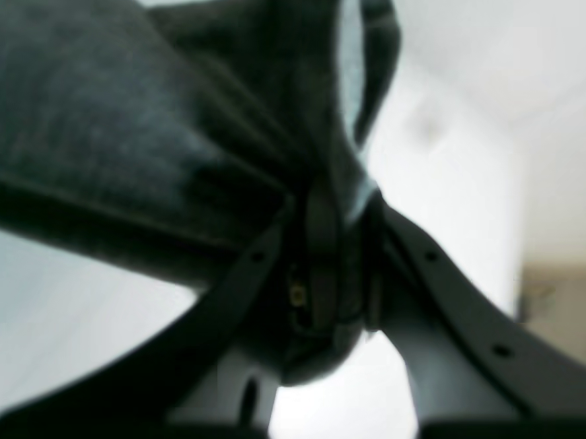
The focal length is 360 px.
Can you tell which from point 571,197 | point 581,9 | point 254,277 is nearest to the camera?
point 254,277

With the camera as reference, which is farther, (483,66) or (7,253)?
(483,66)

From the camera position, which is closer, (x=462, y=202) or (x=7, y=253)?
(x=7, y=253)

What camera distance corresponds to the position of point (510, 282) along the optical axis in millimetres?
530

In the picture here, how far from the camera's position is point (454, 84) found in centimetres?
61.5

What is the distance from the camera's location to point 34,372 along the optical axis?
0.28 meters

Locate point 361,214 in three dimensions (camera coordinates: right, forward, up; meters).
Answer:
(0.019, 0.097, 0.001)

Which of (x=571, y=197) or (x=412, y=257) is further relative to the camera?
(x=571, y=197)

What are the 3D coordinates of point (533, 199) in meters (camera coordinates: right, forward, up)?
(0.604, 0.835, 0.050)

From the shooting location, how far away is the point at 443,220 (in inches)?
19.18

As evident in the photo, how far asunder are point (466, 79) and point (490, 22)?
11.0cm

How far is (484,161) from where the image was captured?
554mm

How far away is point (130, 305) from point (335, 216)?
26.4 cm

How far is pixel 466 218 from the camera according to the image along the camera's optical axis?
51.0 cm

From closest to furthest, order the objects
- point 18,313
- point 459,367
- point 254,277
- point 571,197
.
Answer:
point 459,367 < point 254,277 < point 18,313 < point 571,197

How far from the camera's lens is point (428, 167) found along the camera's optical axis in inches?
19.38

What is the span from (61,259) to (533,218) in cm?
102.9

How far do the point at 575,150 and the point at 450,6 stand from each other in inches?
15.88

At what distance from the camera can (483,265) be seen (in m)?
0.51

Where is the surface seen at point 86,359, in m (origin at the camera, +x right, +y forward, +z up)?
(-0.151, 0.292, -0.104)

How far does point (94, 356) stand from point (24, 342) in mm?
44

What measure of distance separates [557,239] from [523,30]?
74.3 cm

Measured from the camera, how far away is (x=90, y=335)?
0.29 meters
